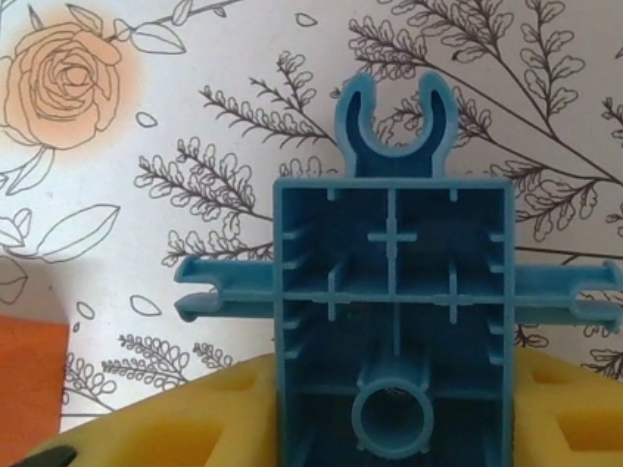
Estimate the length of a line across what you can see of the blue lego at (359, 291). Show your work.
Physical size ≈ 4.6 cm
Opposite edges: (274, 200), (512, 456)
Size in pixels = sqrt((512 - 274)^2 + (456 - 200)^2) = 350 px
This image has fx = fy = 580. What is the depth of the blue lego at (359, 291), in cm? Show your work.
Distance from the camera = focal length * physical size / size in pixels = 580 * 4.6 / 350 = 7.6 cm
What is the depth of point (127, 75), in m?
0.12
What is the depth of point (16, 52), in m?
0.12
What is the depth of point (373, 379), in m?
0.07
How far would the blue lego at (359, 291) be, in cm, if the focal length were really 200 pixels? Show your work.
Distance from the camera = focal length * physical size / size in pixels = 200 * 4.6 / 350 = 2.6 cm
